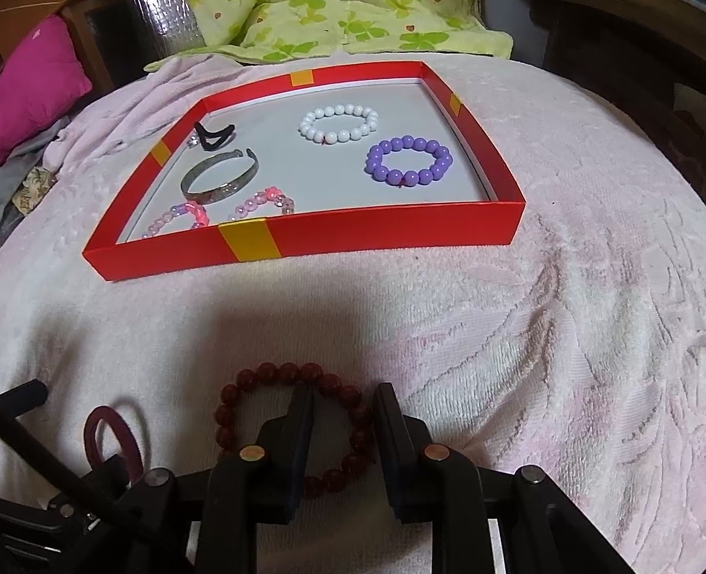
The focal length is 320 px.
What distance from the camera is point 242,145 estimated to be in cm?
24.6

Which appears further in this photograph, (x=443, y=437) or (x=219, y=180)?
(x=219, y=180)

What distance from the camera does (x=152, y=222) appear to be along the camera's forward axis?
201 millimetres

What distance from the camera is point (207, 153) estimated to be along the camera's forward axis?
253mm

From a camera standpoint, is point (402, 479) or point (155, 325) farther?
point (155, 325)

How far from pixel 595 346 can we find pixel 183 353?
0.202 meters

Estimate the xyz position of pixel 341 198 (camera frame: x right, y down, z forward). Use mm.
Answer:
(-6, -53, 185)

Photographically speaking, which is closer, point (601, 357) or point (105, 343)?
point (601, 357)

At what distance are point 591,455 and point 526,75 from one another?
52.6 centimetres

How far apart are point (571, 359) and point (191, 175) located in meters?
0.277

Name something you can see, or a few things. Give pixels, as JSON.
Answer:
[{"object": "purple bead bracelet", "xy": [410, 160]}, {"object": "dark red bead bracelet", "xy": [252, 386]}, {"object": "white bead bracelet", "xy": [337, 124]}]

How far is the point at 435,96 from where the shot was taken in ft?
0.861

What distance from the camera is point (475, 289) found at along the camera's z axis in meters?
0.143

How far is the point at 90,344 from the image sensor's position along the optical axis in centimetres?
15.1

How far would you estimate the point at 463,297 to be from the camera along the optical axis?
0.464 ft

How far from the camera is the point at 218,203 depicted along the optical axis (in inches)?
7.78

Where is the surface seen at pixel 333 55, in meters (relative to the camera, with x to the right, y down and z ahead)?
(-0.029, -0.412, 0.456)

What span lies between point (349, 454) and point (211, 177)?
215 mm
